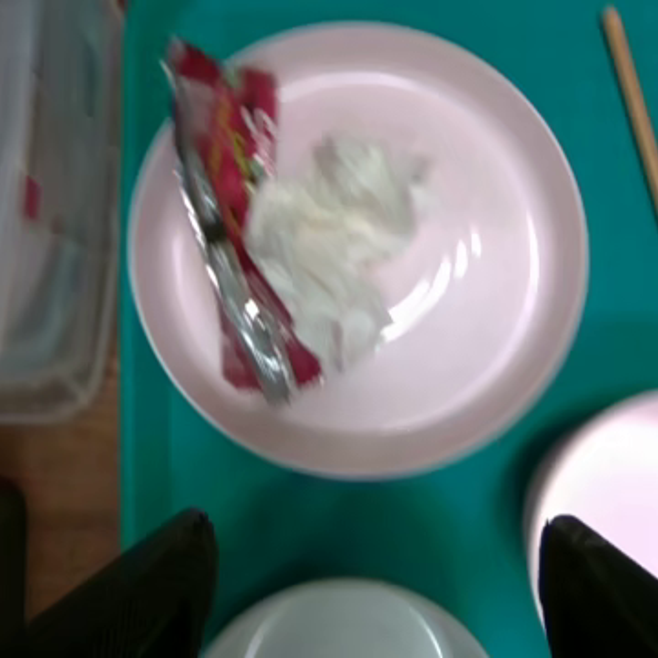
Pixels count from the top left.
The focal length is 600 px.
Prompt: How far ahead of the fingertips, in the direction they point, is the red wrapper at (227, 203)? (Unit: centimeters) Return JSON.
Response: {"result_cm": 14.6}

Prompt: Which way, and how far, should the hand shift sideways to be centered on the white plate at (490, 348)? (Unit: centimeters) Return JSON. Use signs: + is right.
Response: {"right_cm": 4.7}

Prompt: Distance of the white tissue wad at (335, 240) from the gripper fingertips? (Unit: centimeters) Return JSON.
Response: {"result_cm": 17.7}

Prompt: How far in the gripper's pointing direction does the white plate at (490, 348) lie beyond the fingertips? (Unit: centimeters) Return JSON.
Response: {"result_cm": 15.7}

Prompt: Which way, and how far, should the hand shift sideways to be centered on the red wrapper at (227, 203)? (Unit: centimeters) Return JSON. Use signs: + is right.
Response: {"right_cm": -5.6}

